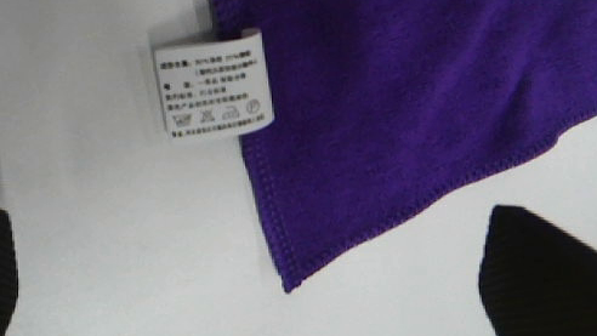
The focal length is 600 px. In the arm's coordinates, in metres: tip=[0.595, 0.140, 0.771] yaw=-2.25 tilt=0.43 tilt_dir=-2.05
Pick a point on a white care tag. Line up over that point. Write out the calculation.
White care tag: pixel (212, 84)
Going straight down, the gripper lands at: (184, 175)
Offset right in the image: about 0.006 m
Offset up in the image: about 0.024 m
Image right, in the arm's axes = (cos(yaw), sin(yaw)) = (cos(-2.25), sin(-2.25)) = (-0.628, -0.778)
Image up, in the arm's axes = (-sin(yaw), cos(yaw)) = (0.778, -0.628)
Move = offset right * image right + offset up * image up = 0.006 * (-0.628, -0.778) + 0.024 * (0.778, -0.628) = (0.015, -0.020) m
Goal = tip + move = (0.595, 0.140) + (0.015, -0.020) = (0.610, 0.120) m
Length of the move = sqrt(0.015^2 + (-0.020)^2) = 0.025 m
Already lined up (within 0.02 m)? 0.025 >= 0.02, so no
